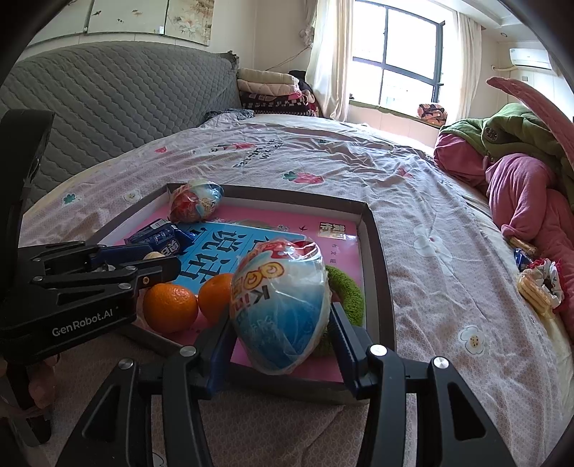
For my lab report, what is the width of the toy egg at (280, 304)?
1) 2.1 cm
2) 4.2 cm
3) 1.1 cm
2
